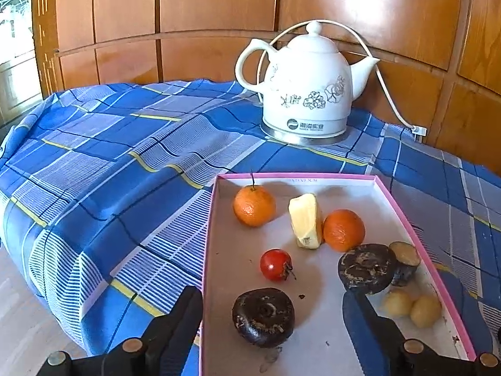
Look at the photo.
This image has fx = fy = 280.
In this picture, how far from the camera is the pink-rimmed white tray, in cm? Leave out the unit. 22.5
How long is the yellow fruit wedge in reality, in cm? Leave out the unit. 5.1
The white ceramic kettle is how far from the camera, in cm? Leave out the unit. 36.7
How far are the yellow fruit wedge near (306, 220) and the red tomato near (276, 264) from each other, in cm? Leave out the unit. 5.2
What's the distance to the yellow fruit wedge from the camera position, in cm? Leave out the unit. 24.2
